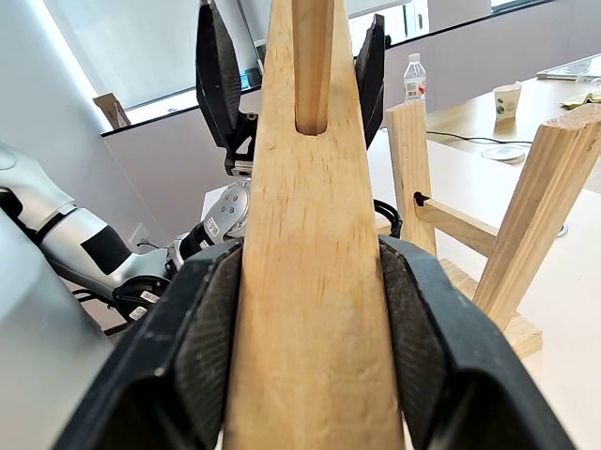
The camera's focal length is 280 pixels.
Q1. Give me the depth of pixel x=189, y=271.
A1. Pixel x=189, y=271 sits about 7.0 cm away.

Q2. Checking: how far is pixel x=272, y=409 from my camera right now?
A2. Estimated at 6.9 cm.

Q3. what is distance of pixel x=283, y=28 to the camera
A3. Around 14.2 cm.

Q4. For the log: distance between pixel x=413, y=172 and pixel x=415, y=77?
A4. About 83.1 cm apart.

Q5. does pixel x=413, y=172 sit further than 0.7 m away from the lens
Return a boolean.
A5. false

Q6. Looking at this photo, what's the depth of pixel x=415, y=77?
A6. The camera is 95.3 cm from pixel x=415, y=77.

